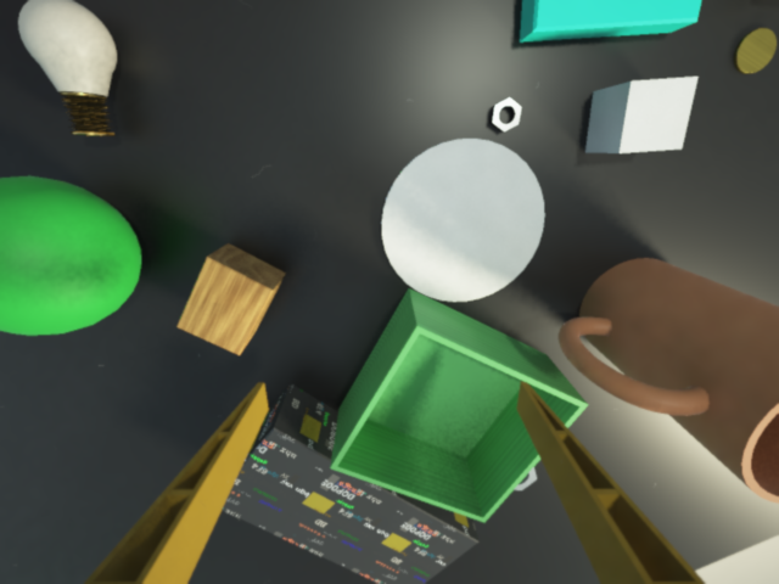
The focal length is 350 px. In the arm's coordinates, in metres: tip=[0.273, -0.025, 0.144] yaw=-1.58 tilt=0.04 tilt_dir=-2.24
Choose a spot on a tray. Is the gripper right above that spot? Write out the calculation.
Tray: pixel (446, 410)
Going straight down, the gripper lands at: (387, 309)
Error right in the picture ≈ 0.040 m
Error up in the picture ≈ -0.077 m
Picture right, in the arm's axes = (cos(yaw), sin(yaw)) = (cos(-1.58), sin(-1.58)) = (-0.009, -1.000)
Picture up, in the arm's axes = (-sin(yaw), cos(yaw)) = (1.000, -0.009)
Move = error right · picture right + error up · picture up = 0.040 · (-0.009, -1.000) + (-0.077) · (1.000, -0.009) = (-0.077, -0.039) m
New position = tip + move = (0.273, -0.025) + (-0.077, -0.039) = (0.196, -0.064) m
Length of the move = √((-0.077)² + (-0.039)²) = 0.086 m
Lined up (within 0.02 m)? 0.086 ≥ 0.02, so no
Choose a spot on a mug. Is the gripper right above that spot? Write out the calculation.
Mug: pixel (691, 353)
Going straight down, the gripper lands at: (387, 309)
Error right in the picture ≈ 0.124 m
Error up in the picture ≈ 0.012 m (measured in the arm's xy plane; from this camera angle, the point appears below the landing spot)
Picture right, in the arm's axes = (cos(yaw), sin(yaw)) = (cos(-1.58), sin(-1.58)) = (-0.009, -1.000)
Picture up, in the arm's axes = (-sin(yaw), cos(yaw)) = (1.000, -0.009)
Move = error right · picture right + error up · picture up = 0.124 · (-0.009, -1.000) + 0.012 · (1.000, -0.009) = (0.011, -0.124) m
New position = tip + move = (0.273, -0.025) + (0.011, -0.124) = (0.284, -0.149) m
Length of the move = √(0.011² + (-0.124)²) = 0.124 m
Lined up (within 0.02 m)? 0.124 ≥ 0.02, so no
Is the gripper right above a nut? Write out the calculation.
Nut: pixel (514, 114)
Going straight down, the gripper lands at: (387, 309)
Error right in the picture ≈ 0.064 m
Error up in the picture ≈ 0.107 m
Picture right, in the arm's axes = (cos(yaw), sin(yaw)) = (cos(-1.58), sin(-1.58)) = (-0.009, -1.000)
Picture up, in the arm's axes = (-sin(yaw), cos(yaw)) = (1.000, -0.009)
Move = error right · picture right + error up · picture up = 0.064 · (-0.009, -1.000) + 0.107 · (1.000, -0.009) = (0.106, -0.065) m
New position = tip + move = (0.273, -0.025) + (0.106, -0.065) = (0.379, -0.090) m
Length of the move = √(0.106² + (-0.065)²) = 0.124 m
Lined up (within 0.02 m)? 0.124 ≥ 0.02, so no
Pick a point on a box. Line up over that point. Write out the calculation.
Box: pixel (338, 503)
Going straight down, the gripper lands at: (387, 309)
Error right in the picture ≈ -0.033 m
Error up in the picture ≈ -0.112 m
Picture right, in the arm's axes = (cos(yaw), sin(yaw)) = (cos(-1.58), sin(-1.58)) = (-0.009, -1.000)
Picture up, in the arm's axes = (-sin(yaw), cos(yaw)) = (1.000, -0.009)
Move = error right · picture right + error up · picture up = -0.033 · (-0.009, -1.000) + (-0.112) · (1.000, -0.009) = (-0.112, 0.034) m
New position = tip + move = (0.273, -0.025) + (-0.112, 0.034) = (0.161, 0.009) m
Length of the move = √((-0.112)² + 0.034²) = 0.117 m
Lined up to begin with (within 0.02 m)? 0.117 ≥ 0.02, so no
